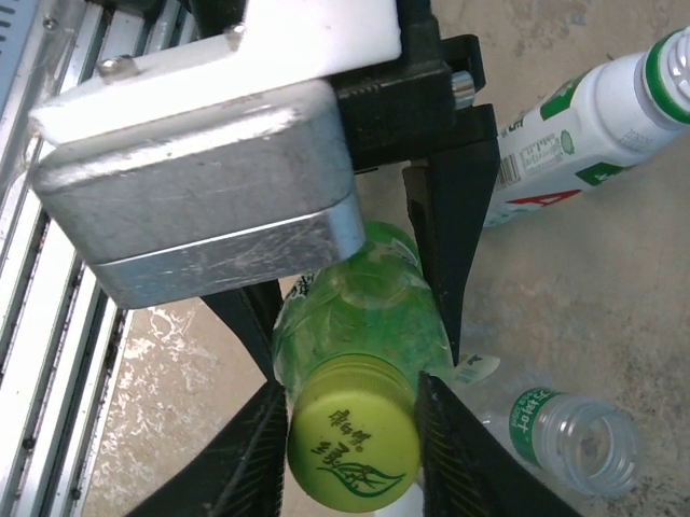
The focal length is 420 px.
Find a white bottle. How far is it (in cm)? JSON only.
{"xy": [615, 115], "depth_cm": 19.3}
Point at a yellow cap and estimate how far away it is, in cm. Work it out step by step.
Location: (353, 442)
Edge pixels: (290, 433), (416, 433)
Size in pixels = 416 - 290 = 126 px
Actual size ~ 2.6 cm
Distance from the camera = focal length * actual size / size in pixels = 420 * 2.6 / 126 = 8.7 cm
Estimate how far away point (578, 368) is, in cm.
35.9
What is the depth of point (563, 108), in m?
0.215
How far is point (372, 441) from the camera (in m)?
0.087
